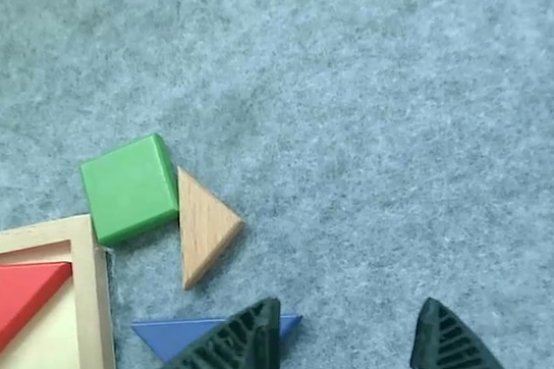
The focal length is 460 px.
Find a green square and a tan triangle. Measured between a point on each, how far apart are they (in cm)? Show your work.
Green square: at (128, 187), depth ~ 18.4 cm
Tan triangle: at (205, 225), depth ~ 17.6 cm
Gap across the image ~ 3.6 cm
Depth gap = 18.4 - 17.6 = 0.8 cm
Total distance = sqrt(gap across the image**2 + depth gap**2) = sqrt(3.6**2 + 0.8**2) = 3.7 cm
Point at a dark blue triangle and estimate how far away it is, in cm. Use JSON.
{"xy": [174, 335], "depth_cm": 17.2}
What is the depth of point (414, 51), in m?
0.182
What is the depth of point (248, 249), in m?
0.181
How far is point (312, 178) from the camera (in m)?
0.181
